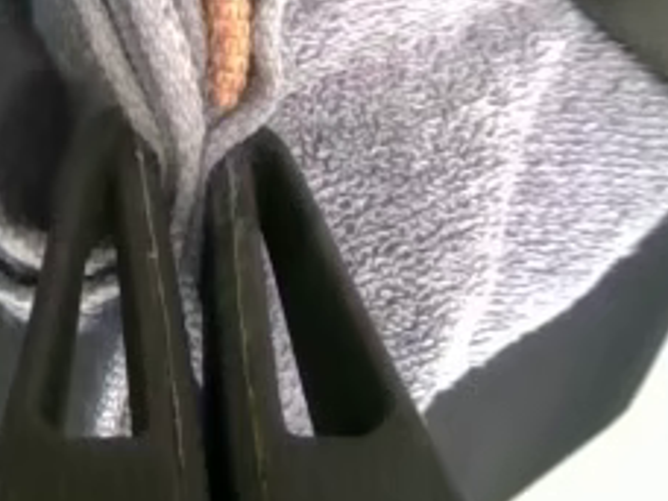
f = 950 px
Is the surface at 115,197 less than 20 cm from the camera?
Yes
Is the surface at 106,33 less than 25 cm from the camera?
Yes
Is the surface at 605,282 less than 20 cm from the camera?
No
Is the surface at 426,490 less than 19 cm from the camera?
Yes
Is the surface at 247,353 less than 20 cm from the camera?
Yes
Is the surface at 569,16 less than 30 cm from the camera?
Yes
